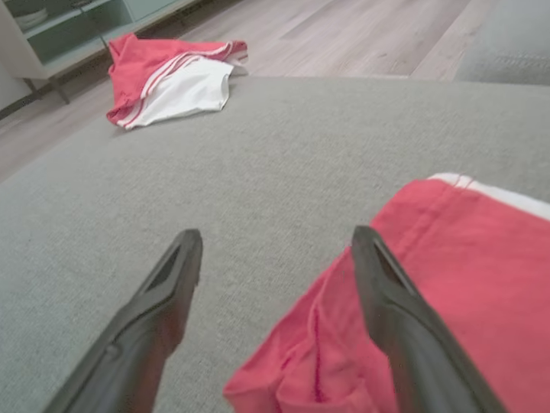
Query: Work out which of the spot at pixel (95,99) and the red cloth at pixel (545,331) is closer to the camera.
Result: the red cloth at pixel (545,331)
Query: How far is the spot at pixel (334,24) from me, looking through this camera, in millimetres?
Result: approx. 1713 mm
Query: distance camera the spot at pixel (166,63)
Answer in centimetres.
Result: approx. 48 cm
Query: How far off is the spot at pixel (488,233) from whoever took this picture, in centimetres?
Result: approx. 14 cm
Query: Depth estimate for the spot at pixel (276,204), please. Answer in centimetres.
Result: approx. 26 cm
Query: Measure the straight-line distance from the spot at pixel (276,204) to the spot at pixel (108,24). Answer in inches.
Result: approx. 83 in
